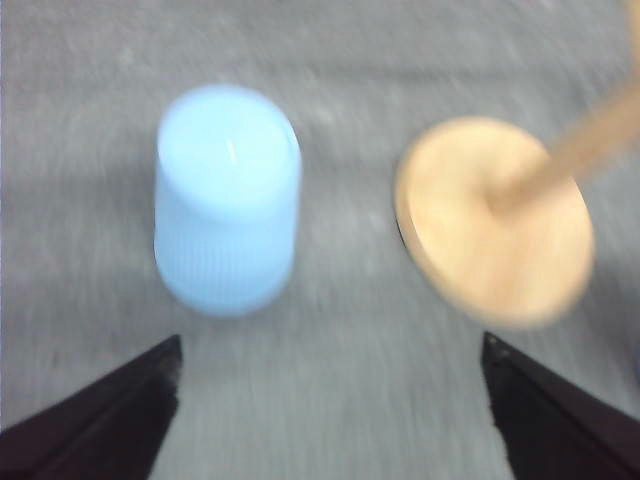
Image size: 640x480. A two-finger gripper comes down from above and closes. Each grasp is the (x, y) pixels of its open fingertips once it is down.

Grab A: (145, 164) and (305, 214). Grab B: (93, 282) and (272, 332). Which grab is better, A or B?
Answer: A

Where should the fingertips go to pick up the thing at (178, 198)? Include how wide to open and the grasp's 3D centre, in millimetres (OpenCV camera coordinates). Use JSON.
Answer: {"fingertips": [[132, 189], [313, 203]], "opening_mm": 83, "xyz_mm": [-50, -20, 215]}

